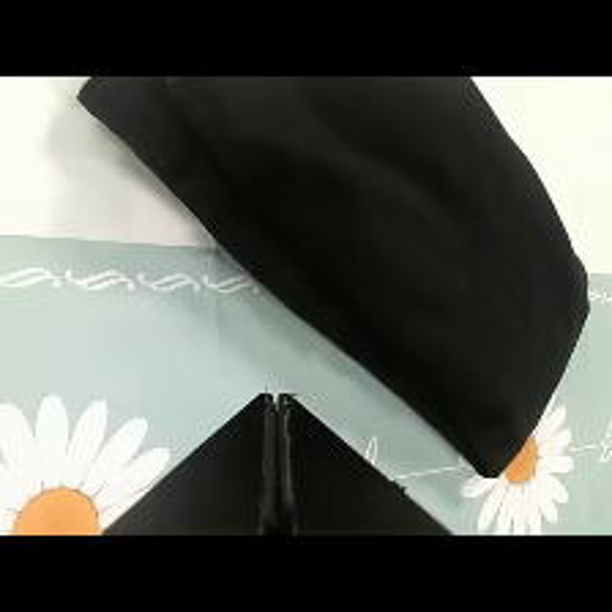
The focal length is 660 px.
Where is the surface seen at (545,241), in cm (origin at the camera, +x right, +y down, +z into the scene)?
(17.7, -5.1, 44.7)

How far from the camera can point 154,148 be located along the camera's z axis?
1.063 ft

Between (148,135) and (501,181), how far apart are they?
231 mm

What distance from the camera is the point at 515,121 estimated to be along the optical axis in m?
0.474

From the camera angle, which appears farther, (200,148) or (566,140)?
(566,140)

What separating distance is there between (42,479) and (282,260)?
0.163 m

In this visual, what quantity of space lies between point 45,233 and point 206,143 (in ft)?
0.306

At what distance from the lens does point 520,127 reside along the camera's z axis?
477mm

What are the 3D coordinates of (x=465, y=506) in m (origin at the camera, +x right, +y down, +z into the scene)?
(0.118, 0.124, 0.427)

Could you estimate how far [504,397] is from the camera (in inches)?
16.37

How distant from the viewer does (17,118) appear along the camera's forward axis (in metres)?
0.294

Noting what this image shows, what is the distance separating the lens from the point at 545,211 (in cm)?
45.1

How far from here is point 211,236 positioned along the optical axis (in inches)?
13.45

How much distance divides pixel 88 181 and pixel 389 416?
8.58 inches

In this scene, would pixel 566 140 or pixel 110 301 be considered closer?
pixel 110 301

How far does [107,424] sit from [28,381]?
0.041 meters

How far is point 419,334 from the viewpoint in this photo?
0.386 m

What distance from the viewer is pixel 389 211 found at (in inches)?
14.80

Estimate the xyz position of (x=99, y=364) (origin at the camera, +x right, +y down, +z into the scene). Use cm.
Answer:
(-8.7, 2.2, 30.7)

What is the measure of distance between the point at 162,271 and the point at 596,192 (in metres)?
0.373
